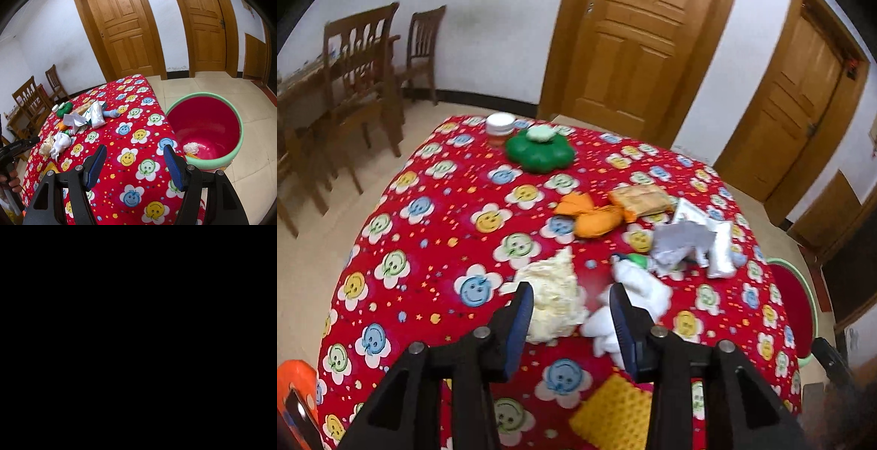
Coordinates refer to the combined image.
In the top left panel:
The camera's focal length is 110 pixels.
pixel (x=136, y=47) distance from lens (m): 1.382
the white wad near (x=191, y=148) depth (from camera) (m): 0.393
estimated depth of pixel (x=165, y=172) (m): 0.145
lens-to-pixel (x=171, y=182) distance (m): 0.132
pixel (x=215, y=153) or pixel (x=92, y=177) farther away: pixel (x=215, y=153)
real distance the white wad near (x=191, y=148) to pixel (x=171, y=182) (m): 0.318
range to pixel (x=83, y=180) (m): 0.062
